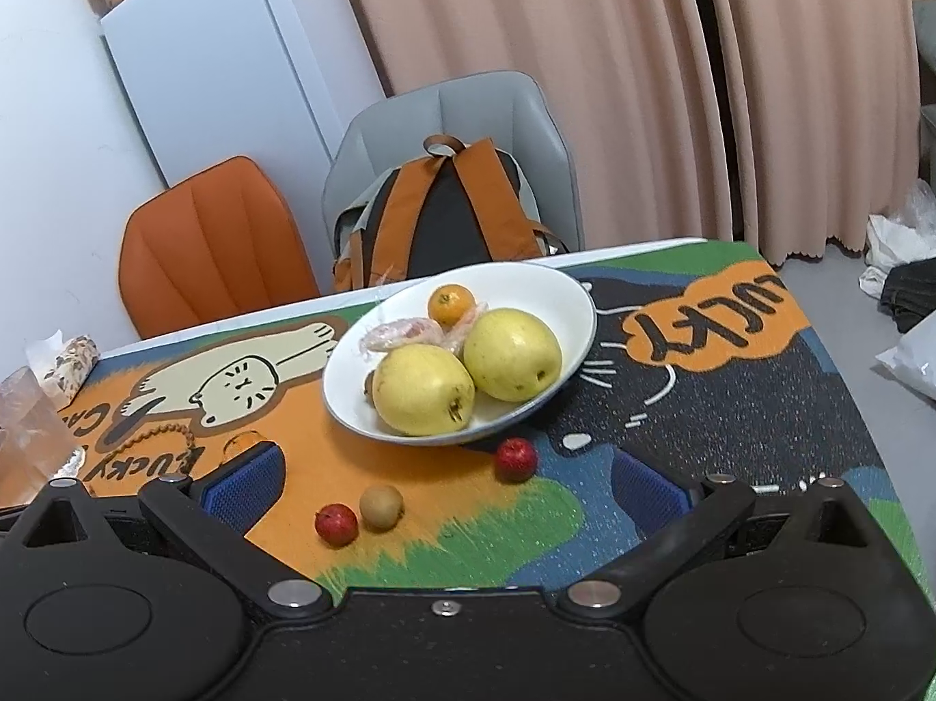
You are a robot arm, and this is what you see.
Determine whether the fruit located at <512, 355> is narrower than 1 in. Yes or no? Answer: No
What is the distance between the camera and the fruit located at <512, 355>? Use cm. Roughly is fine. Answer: 30 cm
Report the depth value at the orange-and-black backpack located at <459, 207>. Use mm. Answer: 758 mm
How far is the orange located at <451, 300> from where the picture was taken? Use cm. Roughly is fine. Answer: 42 cm
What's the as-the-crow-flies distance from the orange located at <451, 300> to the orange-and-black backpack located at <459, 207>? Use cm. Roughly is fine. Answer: 38 cm
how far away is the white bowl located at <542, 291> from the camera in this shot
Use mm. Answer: 402 mm
